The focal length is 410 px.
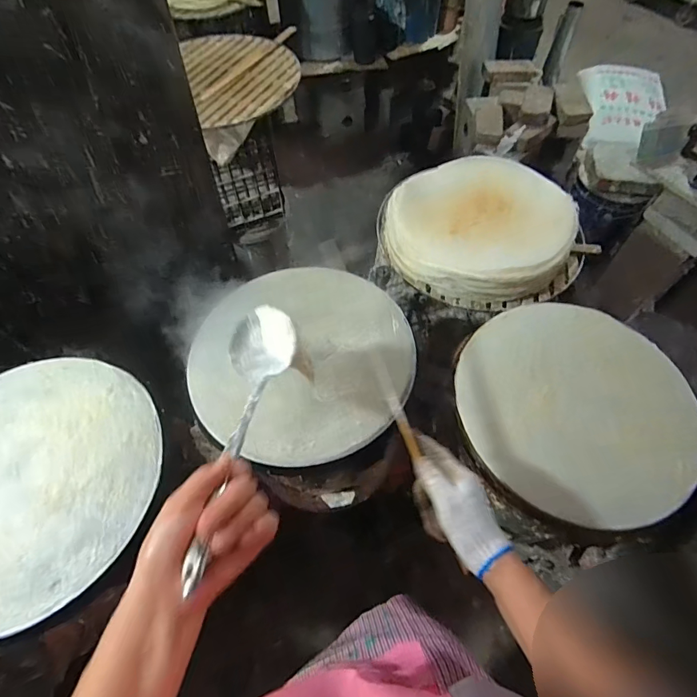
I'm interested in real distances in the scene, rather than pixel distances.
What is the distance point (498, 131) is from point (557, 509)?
1.665m

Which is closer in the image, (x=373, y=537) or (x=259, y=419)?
(x=259, y=419)

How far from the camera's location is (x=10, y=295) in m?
0.981

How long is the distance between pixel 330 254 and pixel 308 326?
4.385 feet

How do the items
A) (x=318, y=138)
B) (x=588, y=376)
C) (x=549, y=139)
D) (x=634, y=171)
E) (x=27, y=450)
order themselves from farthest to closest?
1. (x=318, y=138)
2. (x=549, y=139)
3. (x=634, y=171)
4. (x=588, y=376)
5. (x=27, y=450)

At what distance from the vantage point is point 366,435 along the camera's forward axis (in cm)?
63.8

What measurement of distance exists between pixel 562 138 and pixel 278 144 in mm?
1482

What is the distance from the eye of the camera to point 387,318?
0.750 metres

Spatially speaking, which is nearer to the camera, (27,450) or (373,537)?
(27,450)

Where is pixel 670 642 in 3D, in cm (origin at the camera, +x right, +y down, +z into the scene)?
(62.1, 56.5, 78.9)

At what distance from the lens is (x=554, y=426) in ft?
2.140

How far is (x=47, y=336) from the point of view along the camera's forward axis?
112.9 centimetres

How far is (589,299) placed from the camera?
6.163ft

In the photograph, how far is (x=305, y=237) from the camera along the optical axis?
2.078 m

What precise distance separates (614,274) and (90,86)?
1893 millimetres

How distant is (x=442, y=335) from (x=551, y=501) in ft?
2.052

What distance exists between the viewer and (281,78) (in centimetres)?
120.1

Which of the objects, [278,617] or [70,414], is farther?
[278,617]

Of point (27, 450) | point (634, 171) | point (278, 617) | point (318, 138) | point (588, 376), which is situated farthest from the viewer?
point (318, 138)

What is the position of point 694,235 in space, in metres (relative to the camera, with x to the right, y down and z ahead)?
(1.225, -0.398, 1.433)

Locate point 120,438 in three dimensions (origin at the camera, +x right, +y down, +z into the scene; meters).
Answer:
(-0.346, 0.137, 0.638)

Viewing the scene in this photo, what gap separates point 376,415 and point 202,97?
1056mm

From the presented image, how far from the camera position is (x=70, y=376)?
69.0cm
